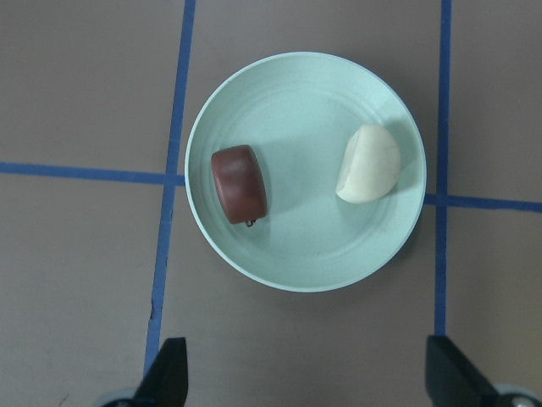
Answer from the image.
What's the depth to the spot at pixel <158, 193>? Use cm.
34.1cm

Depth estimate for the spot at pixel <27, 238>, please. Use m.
0.333m

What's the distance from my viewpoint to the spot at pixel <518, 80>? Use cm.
36.3cm

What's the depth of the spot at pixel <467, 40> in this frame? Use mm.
366mm

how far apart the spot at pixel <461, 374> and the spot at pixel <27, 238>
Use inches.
13.5in

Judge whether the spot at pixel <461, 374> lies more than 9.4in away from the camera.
no

